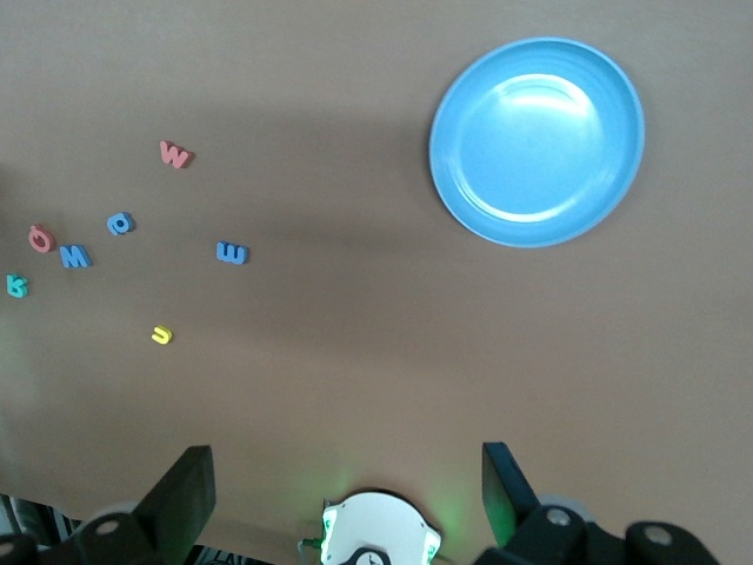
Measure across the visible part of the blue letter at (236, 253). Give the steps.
Physical size ≈ 4.1 cm
Edge pixels: (217, 249), (248, 257)
Size in pixels = sqrt((248 - 217)^2 + (257 - 249)^2) = 32 px
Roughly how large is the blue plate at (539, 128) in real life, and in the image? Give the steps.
Physical size ≈ 19.5 cm
Edge pixels: (465, 70), (608, 212)
Size in pixels = sqrt((608 - 465)^2 + (212 - 70)^2) = 202 px
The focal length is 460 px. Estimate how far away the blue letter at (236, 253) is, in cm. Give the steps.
Depth = focal length * physical size / size in pixels = 460 * 4.1 / 32 = 58.9 cm
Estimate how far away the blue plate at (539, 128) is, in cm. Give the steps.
Depth = focal length * physical size / size in pixels = 460 * 19.5 / 202 = 44.4 cm
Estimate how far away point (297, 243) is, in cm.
55.3
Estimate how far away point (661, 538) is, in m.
0.093
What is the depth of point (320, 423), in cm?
66.2
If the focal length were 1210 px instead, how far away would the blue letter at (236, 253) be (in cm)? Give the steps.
Depth = focal length * physical size / size in pixels = 1210 * 4.1 / 32 = 155.0 cm
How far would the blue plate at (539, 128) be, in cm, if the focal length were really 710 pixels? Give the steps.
Depth = focal length * physical size / size in pixels = 710 * 19.5 / 202 = 68.5 cm
